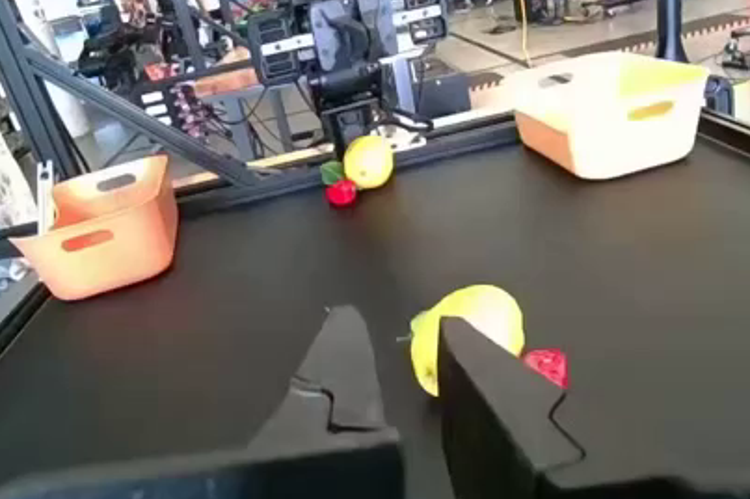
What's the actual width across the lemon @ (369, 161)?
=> 2.1 inches
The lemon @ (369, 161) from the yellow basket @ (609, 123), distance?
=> 9.9 inches
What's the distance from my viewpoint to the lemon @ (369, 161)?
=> 26.6 inches
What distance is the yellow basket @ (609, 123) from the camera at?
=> 21.6 inches
